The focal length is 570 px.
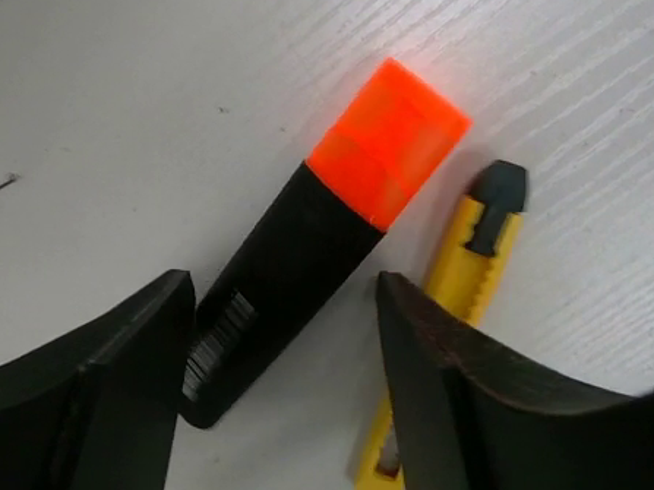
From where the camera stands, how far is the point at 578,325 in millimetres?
153

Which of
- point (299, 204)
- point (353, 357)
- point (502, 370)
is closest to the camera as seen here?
point (502, 370)

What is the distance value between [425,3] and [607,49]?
45 millimetres

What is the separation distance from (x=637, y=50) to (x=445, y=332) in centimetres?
8.8

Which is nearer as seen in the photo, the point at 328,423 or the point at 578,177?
the point at 578,177

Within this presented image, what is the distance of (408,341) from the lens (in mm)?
113

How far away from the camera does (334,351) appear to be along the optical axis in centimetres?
16.1

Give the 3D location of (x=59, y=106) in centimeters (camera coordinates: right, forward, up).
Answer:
(-7.4, 15.2, 3.8)

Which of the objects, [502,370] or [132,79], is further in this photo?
[132,79]

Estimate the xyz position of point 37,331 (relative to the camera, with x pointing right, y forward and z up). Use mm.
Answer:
(-87, 169, -26)

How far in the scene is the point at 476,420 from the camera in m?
0.070

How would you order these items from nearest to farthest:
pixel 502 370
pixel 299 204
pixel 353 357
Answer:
pixel 502 370, pixel 299 204, pixel 353 357

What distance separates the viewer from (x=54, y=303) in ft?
0.545

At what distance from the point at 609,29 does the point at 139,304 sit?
12.4cm

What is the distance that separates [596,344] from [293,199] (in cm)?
8.8

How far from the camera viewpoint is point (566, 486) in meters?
0.053

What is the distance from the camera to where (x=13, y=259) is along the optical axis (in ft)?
0.539

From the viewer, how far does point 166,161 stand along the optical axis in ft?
0.502

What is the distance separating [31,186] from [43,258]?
21 mm

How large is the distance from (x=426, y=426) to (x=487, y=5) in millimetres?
99

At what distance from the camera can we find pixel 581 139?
0.465ft

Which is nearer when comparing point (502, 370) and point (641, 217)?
point (502, 370)

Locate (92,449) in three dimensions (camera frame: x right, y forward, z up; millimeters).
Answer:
(-34, 82, -30)
